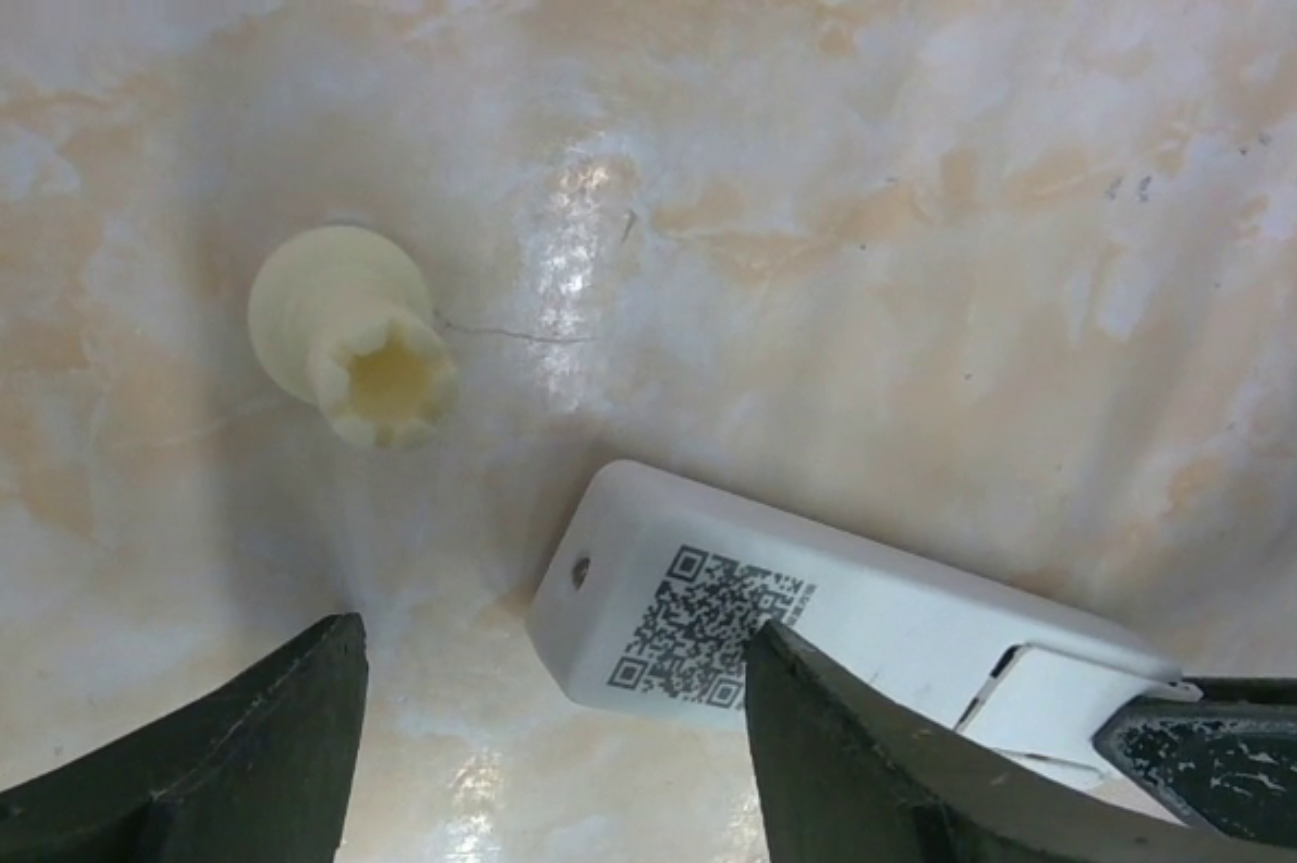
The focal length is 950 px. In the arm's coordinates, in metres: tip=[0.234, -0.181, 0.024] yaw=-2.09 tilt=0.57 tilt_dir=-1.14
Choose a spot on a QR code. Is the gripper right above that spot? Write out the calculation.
QR code: pixel (720, 593)
Where the gripper would land: (547, 645)
Offset right in the image ≈ 0.025 m
Offset up in the image ≈ 0.009 m
Image right, in the arm's axes = (cos(yaw), sin(yaw)) = (cos(-2.09), sin(-2.09)) = (-0.496, -0.868)
Image up, in the arm's axes = (-sin(yaw), cos(yaw)) = (0.868, -0.496)
Move = offset right * image right + offset up * image up = 0.025 * (-0.496, -0.868) + 0.009 * (0.868, -0.496) = (-0.005, -0.026) m
Goal = tip + move = (0.234, -0.181) + (-0.005, -0.026) = (0.229, -0.207) m
Distance to move = sqrt((-0.005)^2 + (-0.026)^2) = 0.026 m
Lined up (within 0.02 m)? 0.026 >= 0.02, so no
